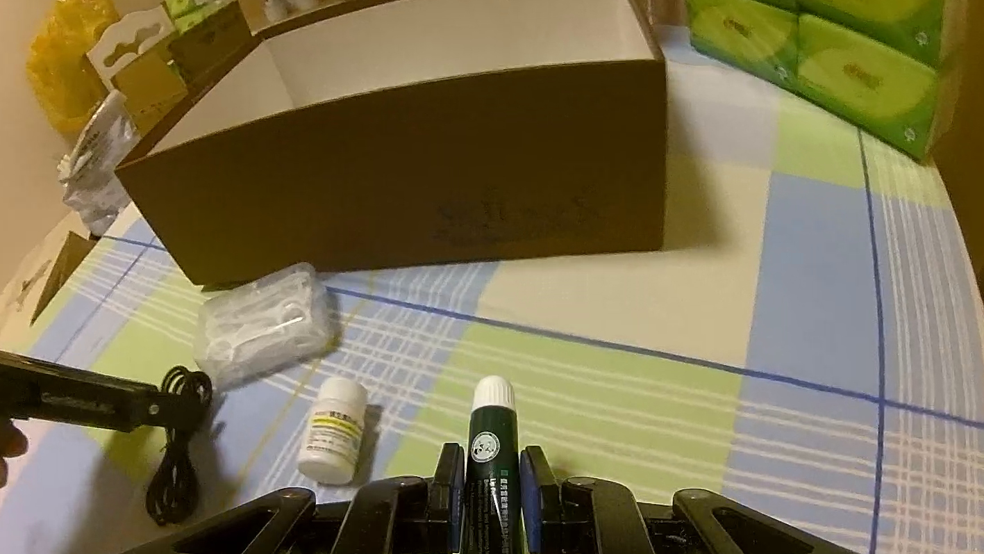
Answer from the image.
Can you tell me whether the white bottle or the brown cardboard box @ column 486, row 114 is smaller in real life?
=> the white bottle
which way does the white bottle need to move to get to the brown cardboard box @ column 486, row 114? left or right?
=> right
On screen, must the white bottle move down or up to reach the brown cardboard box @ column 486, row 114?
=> up
